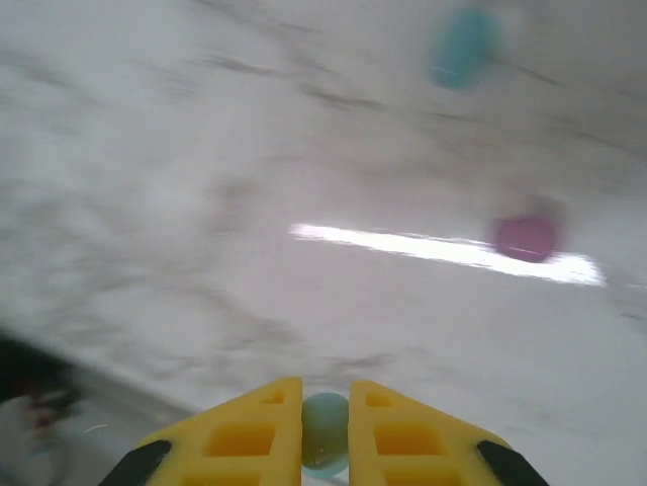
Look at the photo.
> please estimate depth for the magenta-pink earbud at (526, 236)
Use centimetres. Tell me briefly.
The depth of the magenta-pink earbud at (526, 236) is 12.4 centimetres.
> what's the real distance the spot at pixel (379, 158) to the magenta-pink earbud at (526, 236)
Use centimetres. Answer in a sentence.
A string stretched from the spot at pixel (379, 158) to the magenta-pink earbud at (526, 236) would measure 5.7 centimetres.
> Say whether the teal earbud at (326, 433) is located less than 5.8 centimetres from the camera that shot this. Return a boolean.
false
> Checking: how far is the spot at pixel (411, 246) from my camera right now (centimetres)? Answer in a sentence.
The estimated depth of the spot at pixel (411, 246) from the camera is 15.6 centimetres.
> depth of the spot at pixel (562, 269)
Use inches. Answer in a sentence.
The camera is separated from the spot at pixel (562, 269) by 5.3 inches.
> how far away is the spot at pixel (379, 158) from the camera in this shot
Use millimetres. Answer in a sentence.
Seen from the camera, the spot at pixel (379, 158) lies at a depth of 148 millimetres.
